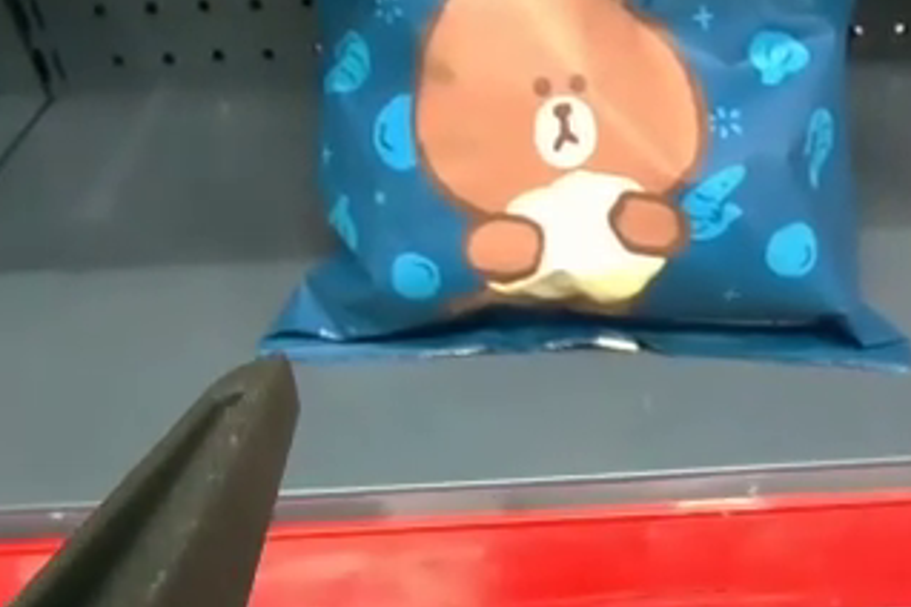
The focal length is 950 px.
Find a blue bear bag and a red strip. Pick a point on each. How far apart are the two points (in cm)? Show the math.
Blue bear bag: pixel (588, 173), depth ≈ 25.6 cm
Red strip: pixel (537, 576), depth ≈ 26.1 cm
Difference across the image ≈ 11.1 cm
Depth difference = 26.1 - 25.6 = 0.5 cm
Total distance = √(difference across the image² + depth difference²) = √(11.1² + 0.5²) = 11.1 cm
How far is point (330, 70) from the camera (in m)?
0.27
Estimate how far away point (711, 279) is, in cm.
27.2
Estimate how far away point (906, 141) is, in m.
0.41
